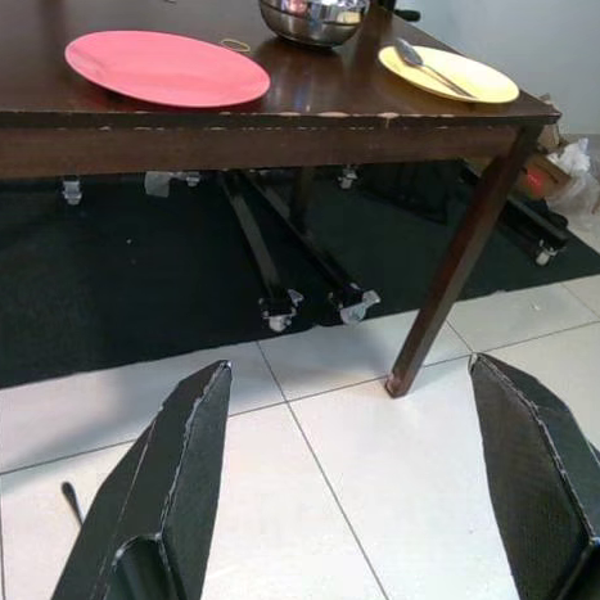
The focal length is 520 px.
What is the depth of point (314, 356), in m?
1.144
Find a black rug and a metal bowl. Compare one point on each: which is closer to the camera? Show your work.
Black rug: pixel (46, 288), depth ≈ 112.5 cm
Metal bowl: pixel (311, 22), depth ≈ 68.9 cm
Comparison: 68.9 < 112.5
Closer: metal bowl
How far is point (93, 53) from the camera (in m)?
0.525
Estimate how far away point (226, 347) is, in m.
1.112
